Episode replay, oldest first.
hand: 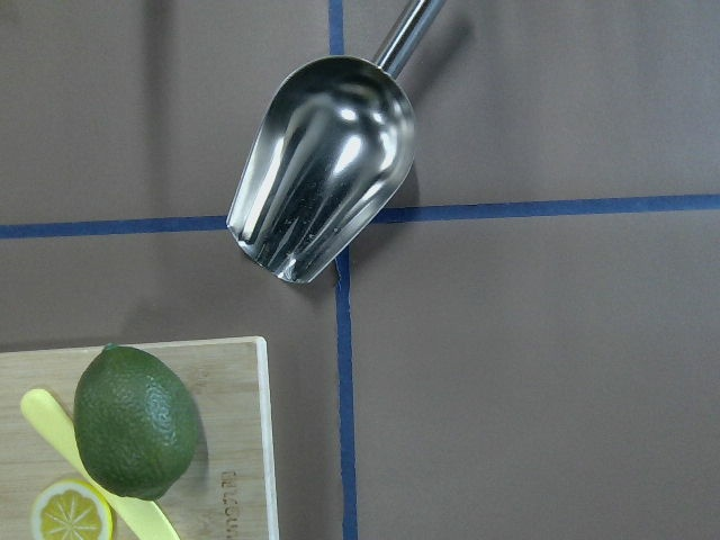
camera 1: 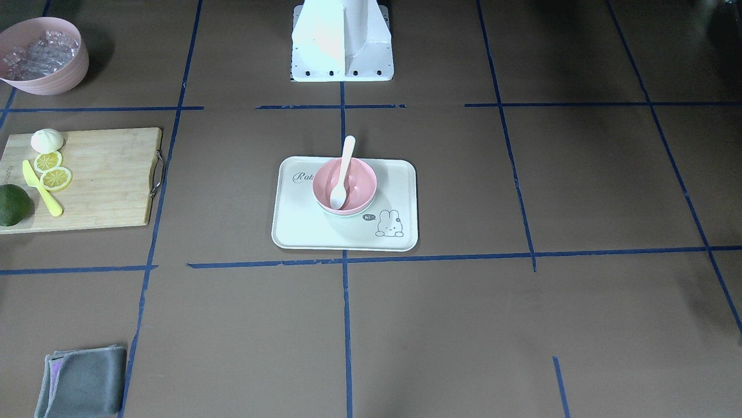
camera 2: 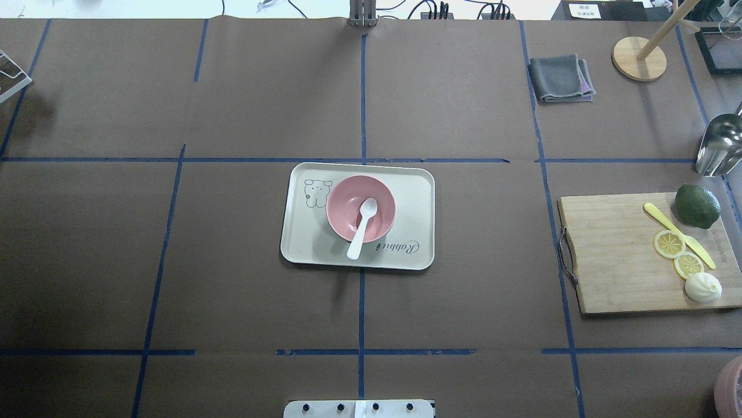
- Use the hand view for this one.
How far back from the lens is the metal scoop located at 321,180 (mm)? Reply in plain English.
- Roughly 338mm from the viewpoint.
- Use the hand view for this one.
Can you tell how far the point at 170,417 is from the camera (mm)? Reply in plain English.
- 301mm, roughly.
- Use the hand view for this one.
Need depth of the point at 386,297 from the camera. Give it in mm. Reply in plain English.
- 356mm or so.
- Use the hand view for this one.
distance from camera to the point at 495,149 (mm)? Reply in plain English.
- I'd estimate 355mm.
